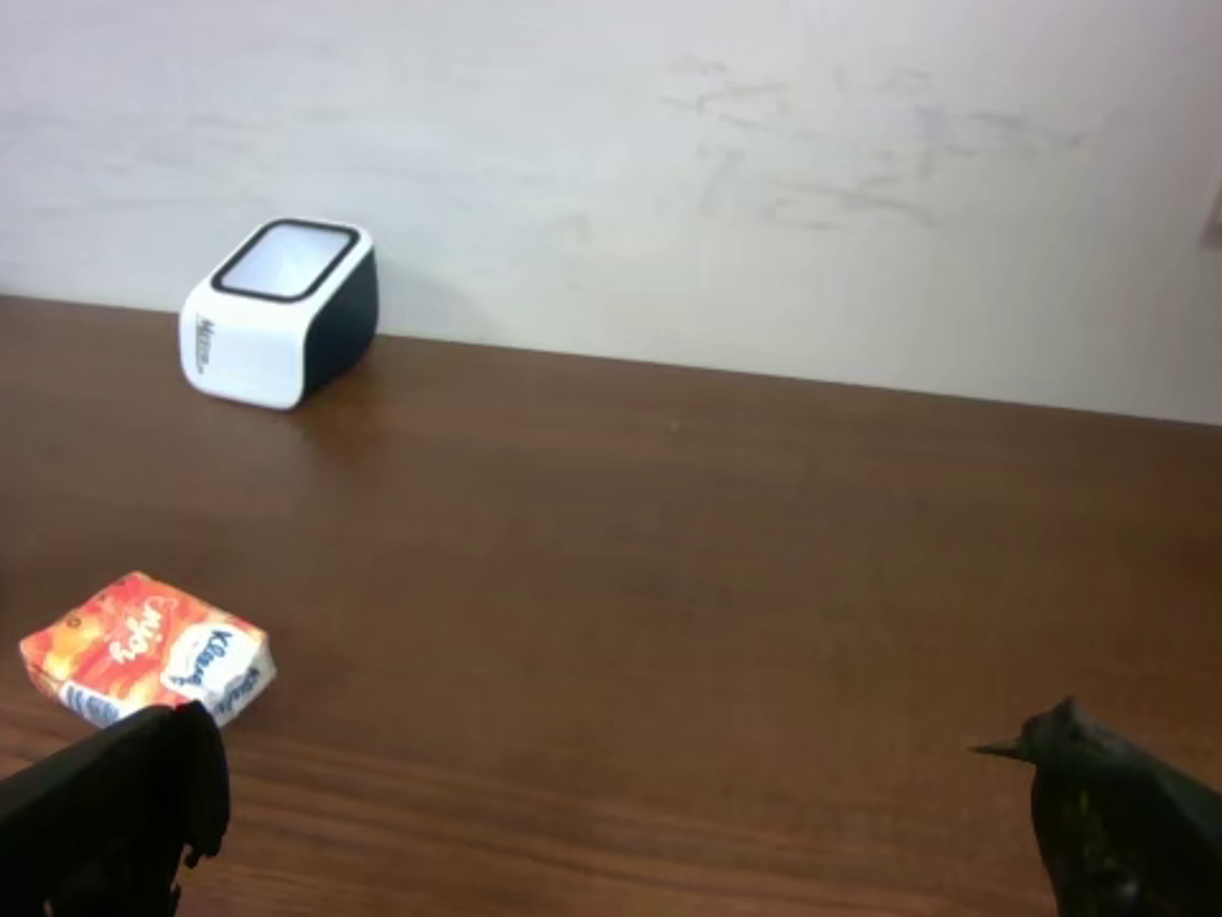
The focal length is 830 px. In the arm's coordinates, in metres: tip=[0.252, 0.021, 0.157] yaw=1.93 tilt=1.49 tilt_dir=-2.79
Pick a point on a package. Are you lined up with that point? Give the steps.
Package: at (146, 648)
Going straight down, the gripper lands: below the picture
Offset right in the picture ≈ -0.160 m
Offset up in the picture ≈ 0.159 m
Picture right, in the arm's axes = (cos(yaw), sin(yaw)) = (cos(1.93), sin(1.93)) = (-0.352, 0.936)
Picture up, in the arm's axes = (-sin(yaw), cos(yaw)) = (-0.936, -0.352)
Move = offset right · picture right + offset up · picture up = -0.160 · (-0.352, 0.936) + 0.159 · (-0.936, -0.352) = (-0.093, -0.206) m
New position = tip + move = (0.252, 0.021) + (-0.093, -0.206) = (0.159, -0.185) m
Length of the move = √((-0.093)² + (-0.206)²) = 0.226 m
Lined up (within 0.02 m)? 0.226 ≥ 0.02, so no
